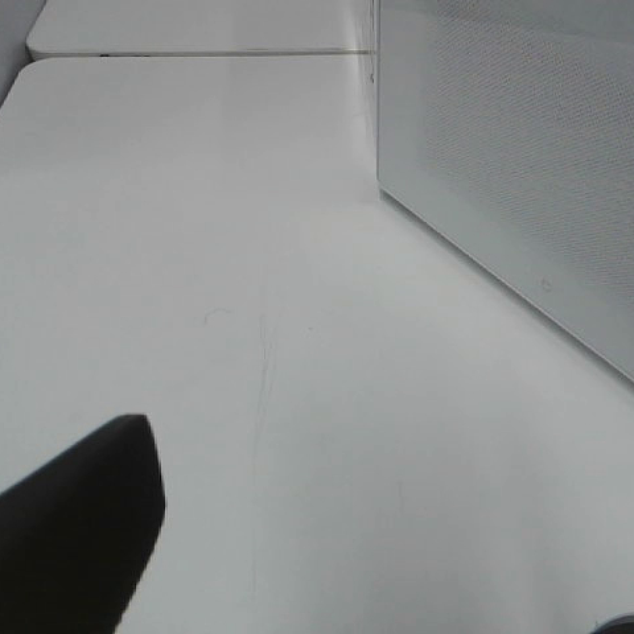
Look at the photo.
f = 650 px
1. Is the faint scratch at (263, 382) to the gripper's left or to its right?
left
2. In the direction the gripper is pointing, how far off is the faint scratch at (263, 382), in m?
0.268 m
